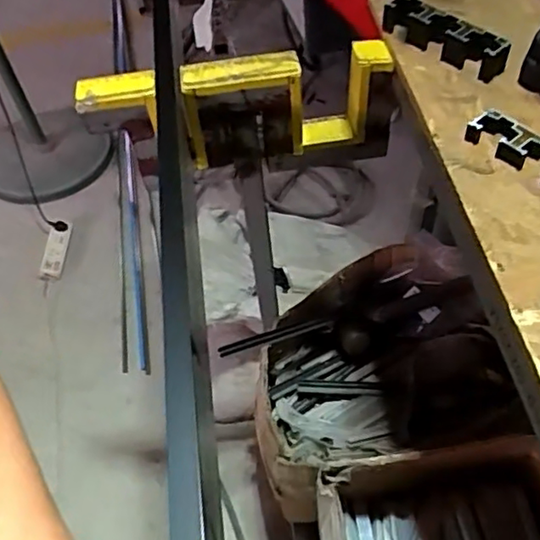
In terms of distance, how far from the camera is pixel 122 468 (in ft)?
4.45

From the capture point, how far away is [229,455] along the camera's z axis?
4.420ft

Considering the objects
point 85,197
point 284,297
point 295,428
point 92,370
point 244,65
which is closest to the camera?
point 244,65

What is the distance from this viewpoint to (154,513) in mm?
1274

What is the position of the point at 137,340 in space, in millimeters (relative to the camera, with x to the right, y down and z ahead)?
(-338, 181, 1573)

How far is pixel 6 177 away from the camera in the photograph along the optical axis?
1.96 m

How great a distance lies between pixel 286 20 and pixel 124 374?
1172 millimetres

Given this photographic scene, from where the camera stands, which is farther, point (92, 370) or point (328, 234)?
point (92, 370)

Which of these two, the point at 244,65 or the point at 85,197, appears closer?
the point at 244,65

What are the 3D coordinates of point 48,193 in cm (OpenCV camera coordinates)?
(-68.6, -23.8, 193.7)

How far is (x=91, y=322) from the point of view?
1.61 m

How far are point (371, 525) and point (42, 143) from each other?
1622 millimetres

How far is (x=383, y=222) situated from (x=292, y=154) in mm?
1040

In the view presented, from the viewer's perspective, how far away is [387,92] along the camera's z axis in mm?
669

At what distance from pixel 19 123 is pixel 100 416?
1065 mm

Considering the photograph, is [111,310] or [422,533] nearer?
[422,533]

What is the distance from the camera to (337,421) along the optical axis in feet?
3.28

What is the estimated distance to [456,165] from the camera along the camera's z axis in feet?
1.74

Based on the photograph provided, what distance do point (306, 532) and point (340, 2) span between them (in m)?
1.05

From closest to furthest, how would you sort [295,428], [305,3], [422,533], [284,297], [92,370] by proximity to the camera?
[422,533]
[295,428]
[284,297]
[92,370]
[305,3]

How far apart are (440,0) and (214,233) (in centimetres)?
80.2

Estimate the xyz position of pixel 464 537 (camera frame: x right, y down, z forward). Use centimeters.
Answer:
(27.9, 38.6, 87.0)

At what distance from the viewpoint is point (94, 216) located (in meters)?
1.89
